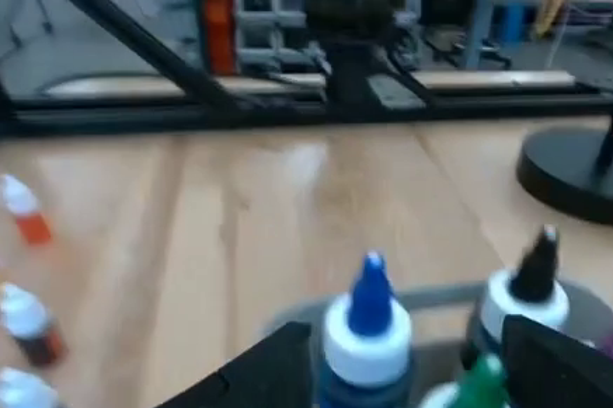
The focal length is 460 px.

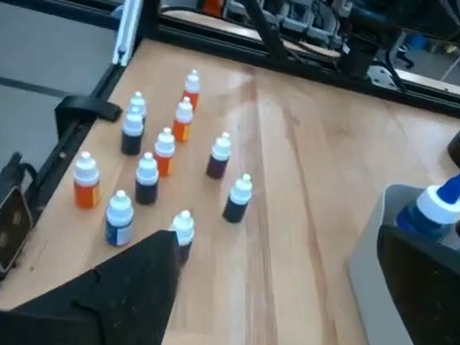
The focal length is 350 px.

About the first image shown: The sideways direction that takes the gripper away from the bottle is right.
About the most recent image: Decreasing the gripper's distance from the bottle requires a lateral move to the right.
